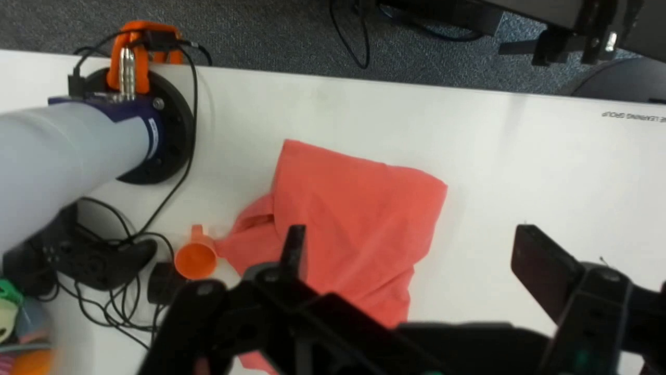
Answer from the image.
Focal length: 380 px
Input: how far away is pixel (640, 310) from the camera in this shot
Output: Pixel (640, 310) sits about 0.11 metres away.
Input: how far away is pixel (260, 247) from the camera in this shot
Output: Pixel (260, 247) sits about 0.56 metres away.
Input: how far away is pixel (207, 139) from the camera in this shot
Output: Pixel (207, 139) sits about 0.52 metres away.
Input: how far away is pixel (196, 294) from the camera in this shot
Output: Pixel (196, 294) sits about 0.10 metres away.
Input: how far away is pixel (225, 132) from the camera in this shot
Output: Pixel (225, 132) sits about 0.52 metres away.
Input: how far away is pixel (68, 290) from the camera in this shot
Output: Pixel (68, 290) sits about 0.57 metres away.
